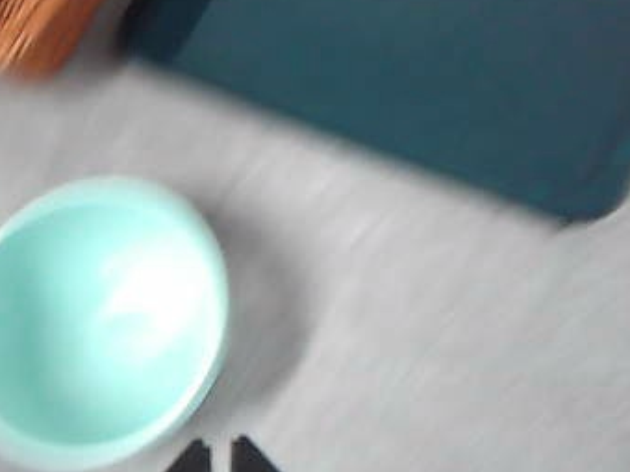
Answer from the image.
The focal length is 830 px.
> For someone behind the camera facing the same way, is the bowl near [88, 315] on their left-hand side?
yes
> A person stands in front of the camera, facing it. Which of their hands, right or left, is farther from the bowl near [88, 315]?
left
